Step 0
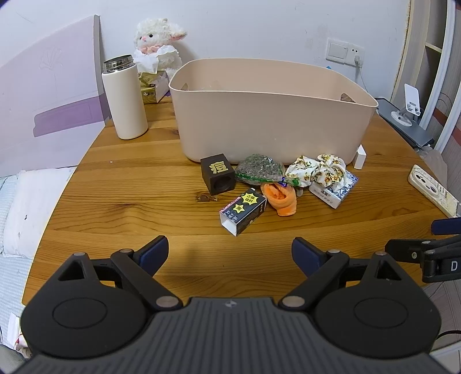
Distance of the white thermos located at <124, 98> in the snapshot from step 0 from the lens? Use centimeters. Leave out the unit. 30.5
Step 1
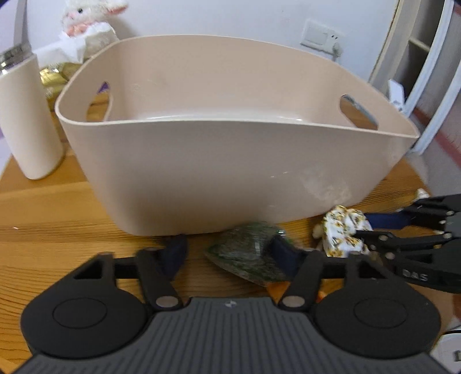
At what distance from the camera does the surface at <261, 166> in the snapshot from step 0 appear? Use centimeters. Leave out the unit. 26.0
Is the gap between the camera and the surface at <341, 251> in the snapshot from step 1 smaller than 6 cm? nope
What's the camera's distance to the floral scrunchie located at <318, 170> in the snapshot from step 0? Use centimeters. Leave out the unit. 23.7
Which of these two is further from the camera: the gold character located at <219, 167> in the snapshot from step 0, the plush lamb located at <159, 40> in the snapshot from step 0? plush lamb
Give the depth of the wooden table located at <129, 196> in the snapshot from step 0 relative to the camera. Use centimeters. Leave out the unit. 26.5
